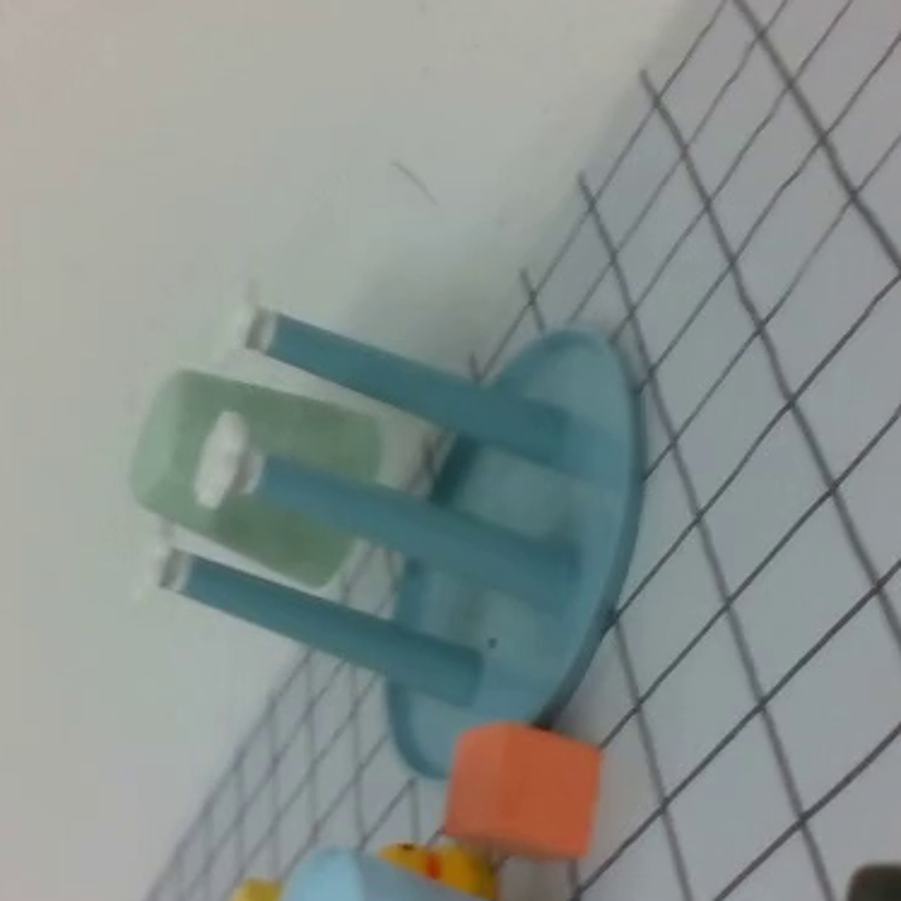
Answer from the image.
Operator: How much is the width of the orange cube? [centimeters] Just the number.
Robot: 4.3
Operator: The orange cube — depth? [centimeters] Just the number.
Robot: 42.4
